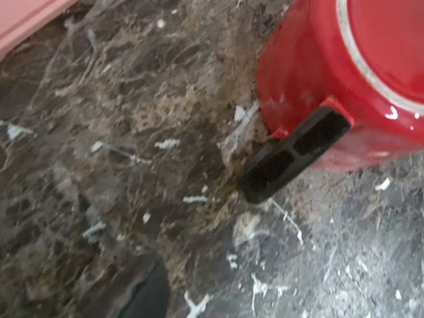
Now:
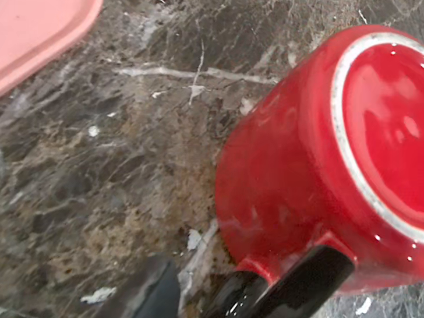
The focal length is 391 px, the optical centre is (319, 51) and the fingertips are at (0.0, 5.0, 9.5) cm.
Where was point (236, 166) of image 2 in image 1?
[271, 57]
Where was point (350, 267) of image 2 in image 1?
[347, 127]
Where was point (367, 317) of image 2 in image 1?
[385, 193]
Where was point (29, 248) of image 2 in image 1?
[117, 104]
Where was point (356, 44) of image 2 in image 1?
out of view
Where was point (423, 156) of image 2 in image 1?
out of view
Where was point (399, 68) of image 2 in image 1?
out of view
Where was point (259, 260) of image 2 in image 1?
[287, 129]
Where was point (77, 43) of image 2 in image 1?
out of view
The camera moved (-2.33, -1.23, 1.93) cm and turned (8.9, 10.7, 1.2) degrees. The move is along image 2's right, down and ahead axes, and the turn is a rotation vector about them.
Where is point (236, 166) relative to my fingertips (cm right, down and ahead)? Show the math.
Match in image 1: (271, 57)
Lens distortion: small, but non-square pixels can throw off triangulation
Depth by eye ≈ 15.2 cm
Right of the camera ≈ -3.2 cm
Down from the camera ≈ 4.2 cm
From the fingertips = (right, down, depth) − fingertips = (-3.2, 4.2, 15.2) − (0.0, 5.0, 9.5) = (-3.2, -0.8, 5.7) cm
If I closed now, would that point be between the fingertips? no
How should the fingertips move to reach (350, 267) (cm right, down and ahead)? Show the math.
Match in image 1: (347, 127)
Lens distortion: small
Without the rotation = (347, 127) rotated by (-8.9, -10.7, -1.2) degrees = (276, 193)
Shift in x = 276 − 350 = -74 px
Pixels from centre = 276 − 319 = -43 px
Depth = (focal length × move right − pixels from centre × move ahead) / shift = (391 × (-2.33) − (-43) × 1.93) / (-74) = (-911.03 − (-82.99)) / (-74) = -828.04 / (-74) = 11.2 cm
Right of the camera ≈ 0.9 cm
Down from the camera ≈ 5.8 cm
From the fingertips = (right, down, depth) − fingertips = (0.9, 5.8, 11.2) − (0.0, 5.0, 9.5) = (0.9, 0.8, 1.7) cm
If I closed now, would that point be between the fingertips? maybe
